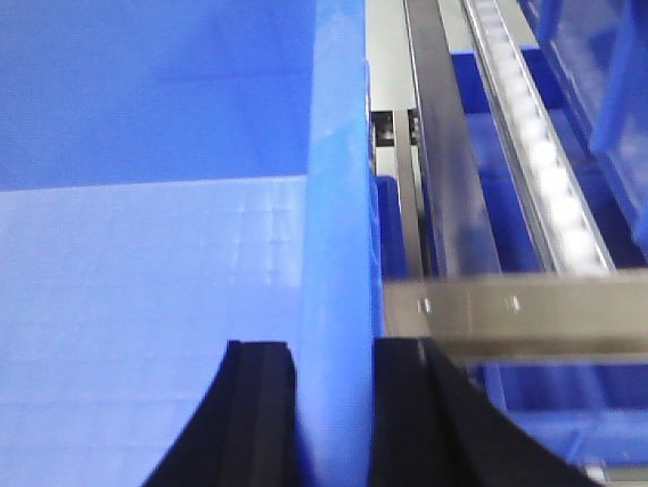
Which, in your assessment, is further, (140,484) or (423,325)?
(423,325)

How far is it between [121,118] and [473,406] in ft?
0.842

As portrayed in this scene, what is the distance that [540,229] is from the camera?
1.431 feet

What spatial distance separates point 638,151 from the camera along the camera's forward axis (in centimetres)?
40.3

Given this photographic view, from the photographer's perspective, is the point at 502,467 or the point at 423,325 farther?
the point at 423,325

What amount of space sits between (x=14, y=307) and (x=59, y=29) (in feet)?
0.528

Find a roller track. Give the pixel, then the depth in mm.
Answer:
[530,140], 502 mm

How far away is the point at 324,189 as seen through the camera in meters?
0.129

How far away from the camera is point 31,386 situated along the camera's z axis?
29.8 centimetres

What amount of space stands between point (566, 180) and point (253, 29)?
0.306 meters

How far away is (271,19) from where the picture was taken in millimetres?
256

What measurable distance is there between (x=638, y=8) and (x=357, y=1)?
25.7 centimetres

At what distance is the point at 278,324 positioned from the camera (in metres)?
0.291

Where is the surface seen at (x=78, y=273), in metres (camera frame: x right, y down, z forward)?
(-0.144, 0.017, 0.334)

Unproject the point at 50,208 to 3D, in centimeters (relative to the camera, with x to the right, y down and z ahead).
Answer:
(-17.3, -2.3, 35.9)

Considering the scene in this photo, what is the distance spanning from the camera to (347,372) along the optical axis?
0.108 meters

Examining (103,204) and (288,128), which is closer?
(288,128)

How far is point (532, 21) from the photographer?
26.19 inches
